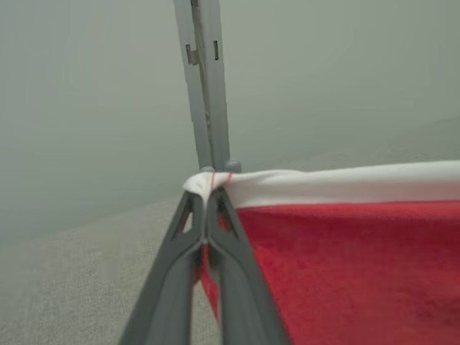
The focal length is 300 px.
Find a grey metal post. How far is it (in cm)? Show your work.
Pixel: (206, 60)
Edges: (184, 68), (224, 65)
Span in pixels = √((224 - 184)² + (68 - 65)²) = 40 px
Physical span ≈ 7.8 cm
Depth = focal length × physical span / span in pixels = 300 × 7.8 / 40 = 58.5 cm
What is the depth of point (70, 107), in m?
0.53
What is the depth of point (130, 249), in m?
0.29
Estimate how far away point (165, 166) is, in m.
0.64
